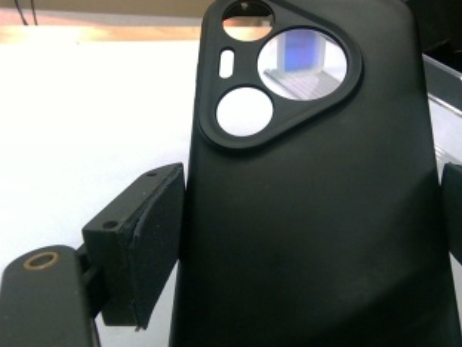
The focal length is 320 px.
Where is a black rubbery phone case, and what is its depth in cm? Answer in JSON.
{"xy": [314, 267], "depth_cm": 7.9}
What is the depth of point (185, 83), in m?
0.313
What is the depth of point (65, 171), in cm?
19.5
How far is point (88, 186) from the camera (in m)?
0.191
